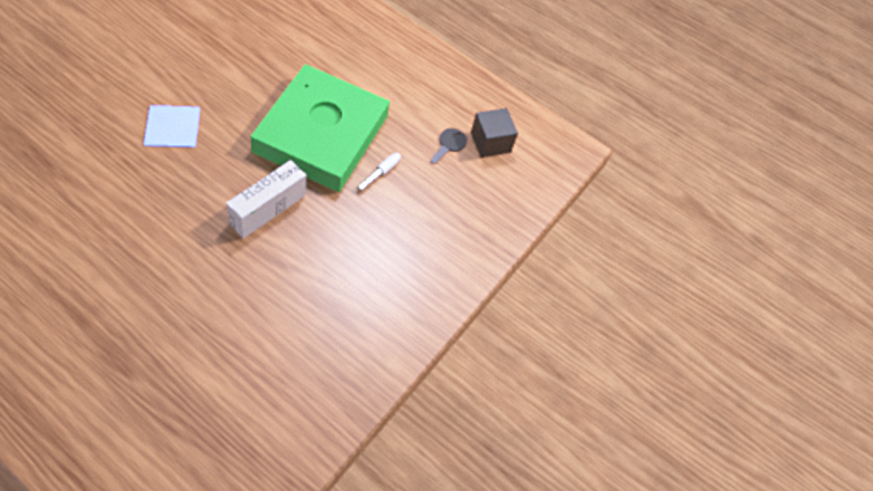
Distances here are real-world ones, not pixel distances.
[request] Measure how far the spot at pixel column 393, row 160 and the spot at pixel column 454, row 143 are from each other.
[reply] 7 centimeters.
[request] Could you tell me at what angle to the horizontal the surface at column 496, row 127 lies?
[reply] 1°.
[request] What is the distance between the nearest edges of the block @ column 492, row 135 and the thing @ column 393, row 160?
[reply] 8 centimeters.
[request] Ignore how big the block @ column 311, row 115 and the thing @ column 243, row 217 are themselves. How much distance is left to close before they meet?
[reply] 1 centimeter.
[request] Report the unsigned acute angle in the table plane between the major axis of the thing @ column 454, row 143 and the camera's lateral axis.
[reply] 54°.
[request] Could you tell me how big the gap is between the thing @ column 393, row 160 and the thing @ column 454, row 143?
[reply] 3 centimeters.
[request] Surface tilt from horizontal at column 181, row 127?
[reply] 0°.
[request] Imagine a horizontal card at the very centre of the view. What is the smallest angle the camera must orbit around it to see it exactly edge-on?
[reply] 59°.
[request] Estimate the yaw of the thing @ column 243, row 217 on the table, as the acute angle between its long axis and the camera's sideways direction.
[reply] 45°.
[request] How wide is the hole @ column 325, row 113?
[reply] 3 centimeters.
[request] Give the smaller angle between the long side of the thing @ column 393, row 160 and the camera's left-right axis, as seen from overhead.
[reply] 50°.
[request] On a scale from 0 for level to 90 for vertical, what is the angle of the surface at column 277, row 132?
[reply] 0°.
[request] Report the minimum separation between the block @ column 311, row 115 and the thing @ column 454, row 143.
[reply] 6 centimeters.
